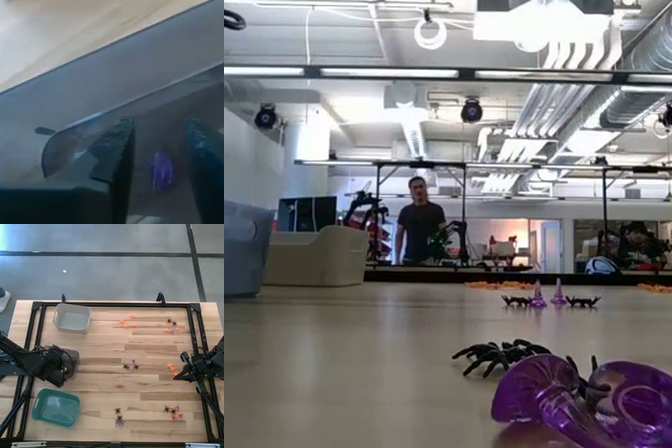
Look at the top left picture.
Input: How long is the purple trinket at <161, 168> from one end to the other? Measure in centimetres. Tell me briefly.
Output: The physical length of the purple trinket at <161, 168> comes to roughly 2.5 centimeters.
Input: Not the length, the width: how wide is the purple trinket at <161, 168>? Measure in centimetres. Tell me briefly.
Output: Edge to edge, the purple trinket at <161, 168> spans 1.4 centimeters.
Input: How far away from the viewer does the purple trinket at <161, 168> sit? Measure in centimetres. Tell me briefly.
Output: The purple trinket at <161, 168> has a depth from the camera of 18.1 centimeters.
